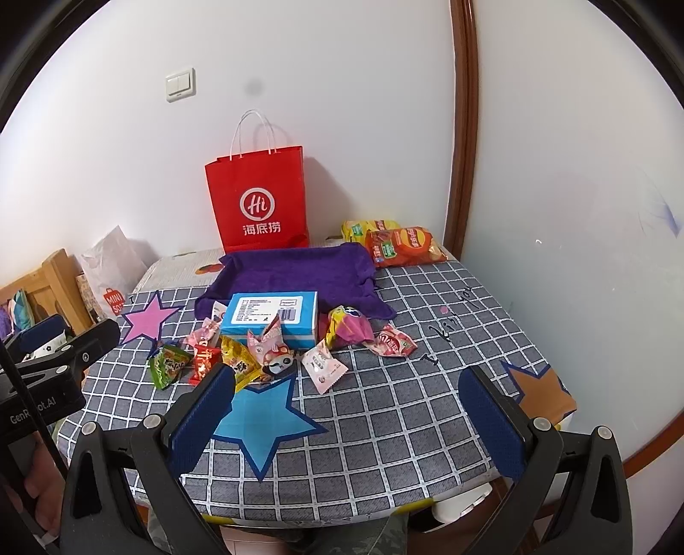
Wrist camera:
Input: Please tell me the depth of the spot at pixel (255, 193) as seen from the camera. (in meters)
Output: about 0.554 m
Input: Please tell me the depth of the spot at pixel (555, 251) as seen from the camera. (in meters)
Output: about 0.437 m
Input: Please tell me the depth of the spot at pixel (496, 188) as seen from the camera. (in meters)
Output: about 0.595 m
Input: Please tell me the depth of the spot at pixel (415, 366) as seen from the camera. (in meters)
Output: about 0.386 m
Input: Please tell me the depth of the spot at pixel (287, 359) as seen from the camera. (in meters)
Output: about 0.366 m
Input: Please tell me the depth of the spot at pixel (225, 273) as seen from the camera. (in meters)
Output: about 0.560 m
